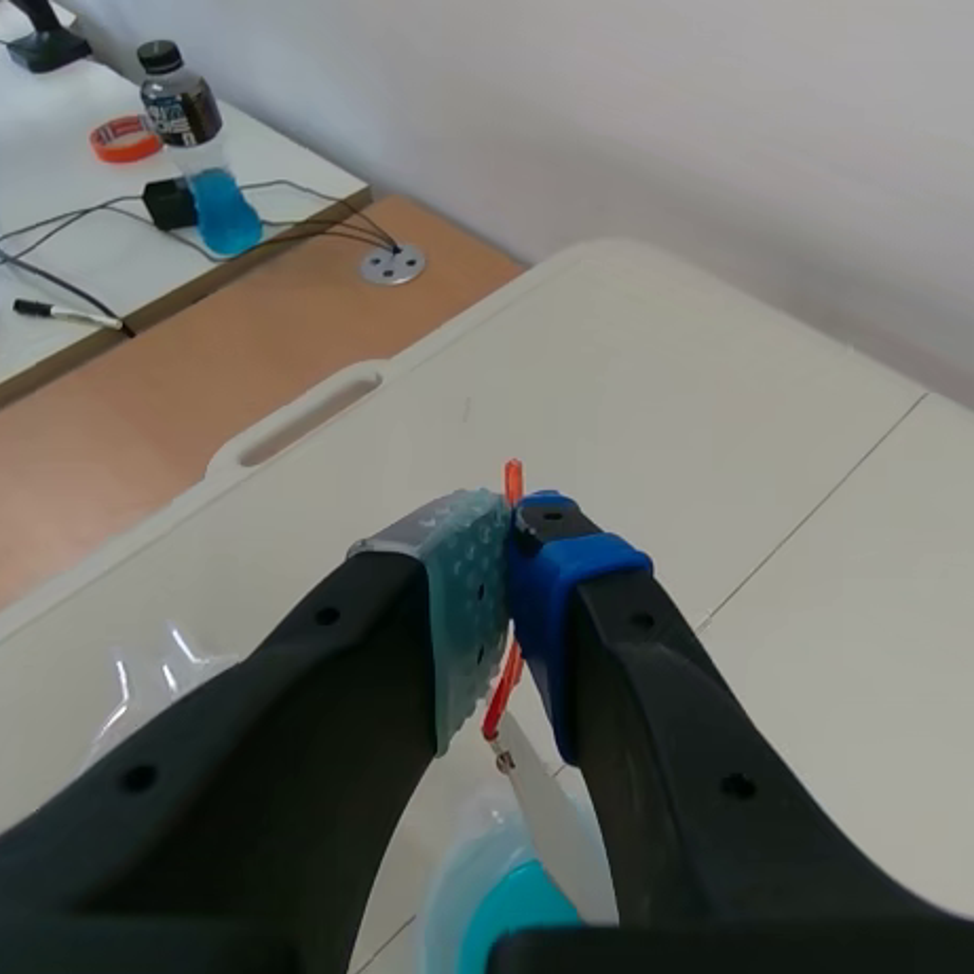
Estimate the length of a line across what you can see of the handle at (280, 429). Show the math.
Physical span ~ 13.5 cm
Opposite edges: (206, 477), (388, 362)
Span in the image = sqrt((388 - 206)**2 + (477 - 362)**2) = 215 px
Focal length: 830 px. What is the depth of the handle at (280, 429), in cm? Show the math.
Distance = focal length * physical span / span in the image = 830 * 13.5 / 215 = 52.1 cm
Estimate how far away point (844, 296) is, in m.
0.674
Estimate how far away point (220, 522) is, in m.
0.458
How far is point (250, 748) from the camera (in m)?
0.070
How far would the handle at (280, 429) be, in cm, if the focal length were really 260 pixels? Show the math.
Distance = focal length * physical span / span in the image = 260 * 13.5 / 215 = 16.3 cm
